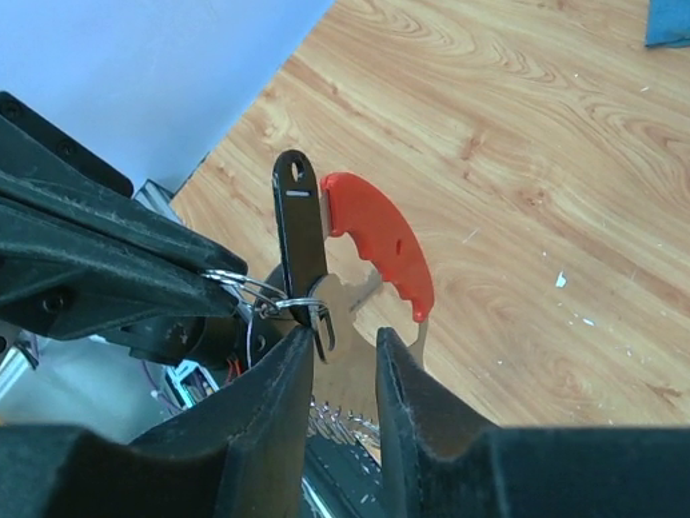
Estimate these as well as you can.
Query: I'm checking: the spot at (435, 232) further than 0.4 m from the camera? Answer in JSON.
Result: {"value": true}
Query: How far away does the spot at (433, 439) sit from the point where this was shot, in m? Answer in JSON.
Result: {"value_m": 0.071}
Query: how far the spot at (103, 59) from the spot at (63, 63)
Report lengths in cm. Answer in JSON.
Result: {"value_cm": 4.5}
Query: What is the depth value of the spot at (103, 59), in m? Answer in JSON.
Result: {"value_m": 0.645}
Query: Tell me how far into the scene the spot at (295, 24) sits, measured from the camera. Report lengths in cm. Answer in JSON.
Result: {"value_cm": 76.4}
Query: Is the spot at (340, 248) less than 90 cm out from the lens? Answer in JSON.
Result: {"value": true}
